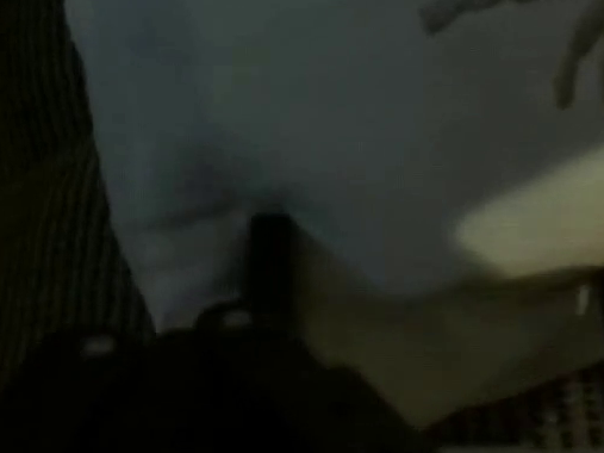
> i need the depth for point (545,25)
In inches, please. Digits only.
5.2
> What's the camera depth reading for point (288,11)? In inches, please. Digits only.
5.7
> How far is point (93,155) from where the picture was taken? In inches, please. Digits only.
9.5
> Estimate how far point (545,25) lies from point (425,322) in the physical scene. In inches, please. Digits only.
2.1
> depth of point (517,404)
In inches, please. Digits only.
6.8
